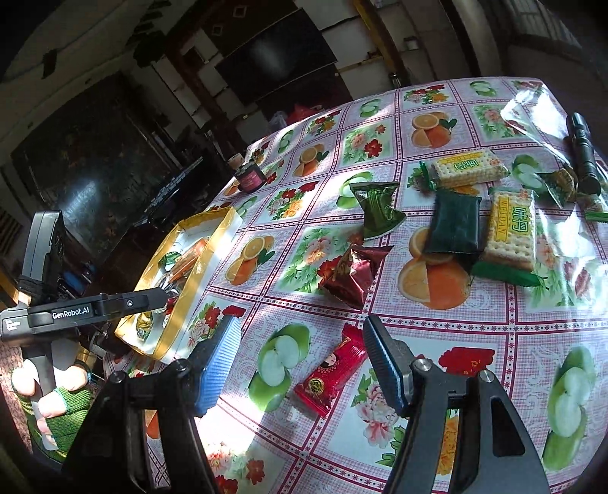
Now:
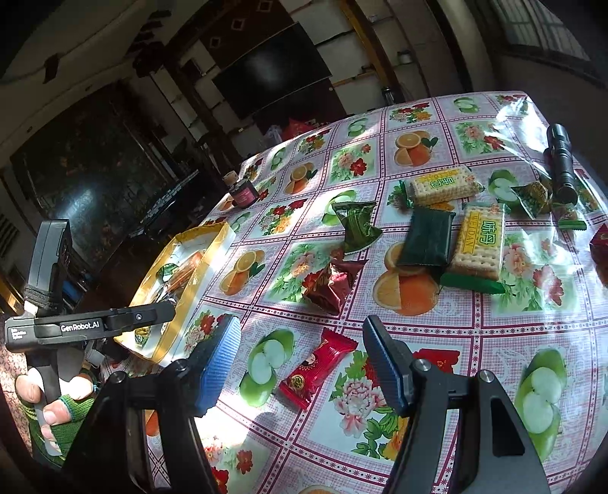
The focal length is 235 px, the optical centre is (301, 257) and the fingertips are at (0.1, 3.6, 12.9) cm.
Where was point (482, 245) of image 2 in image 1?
[515, 233]
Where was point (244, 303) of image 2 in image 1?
[252, 294]
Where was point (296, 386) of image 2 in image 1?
[314, 391]
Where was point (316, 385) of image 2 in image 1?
[337, 388]
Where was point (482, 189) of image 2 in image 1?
[507, 174]
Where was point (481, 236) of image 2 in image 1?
[513, 223]
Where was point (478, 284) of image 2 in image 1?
[512, 276]
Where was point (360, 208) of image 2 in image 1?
[381, 189]
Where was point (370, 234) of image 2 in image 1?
[392, 217]
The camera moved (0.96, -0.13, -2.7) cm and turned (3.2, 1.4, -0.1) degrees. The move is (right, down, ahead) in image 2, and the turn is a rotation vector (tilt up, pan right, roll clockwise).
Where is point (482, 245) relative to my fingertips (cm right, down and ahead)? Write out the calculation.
In image 1: (515, 233)
Lens distortion: too large to triangulate
Depth ≈ 16.0 cm
Right of the camera ≈ 15.9 cm
Down from the camera ≈ -1.0 cm
From the fingertips = (right, down, depth) − fingertips = (15.9, -1.0, 16.0) − (0.1, 3.6, 12.9) = (15.8, -4.6, 3.1) cm
Between the fingers? no
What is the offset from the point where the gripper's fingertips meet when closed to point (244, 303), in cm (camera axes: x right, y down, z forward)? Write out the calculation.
In image 1: (252, 294)
Lens distortion: small
Without the rotation = (252, 294) rotated by (-3.2, -1.4, 0.1) degrees = (245, 308)
Shift in y = 308 − 303 = 5 px, too small to triangulate
Depth ≈ 29.4 cm
Right of the camera ≈ -7.4 cm
Down from the camera ≈ 6.1 cm
From the fingertips = (right, down, depth) − fingertips = (-7.4, 6.1, 29.4) − (0.1, 3.6, 12.9) = (-7.5, 2.5, 16.5) cm
Between the fingers? no
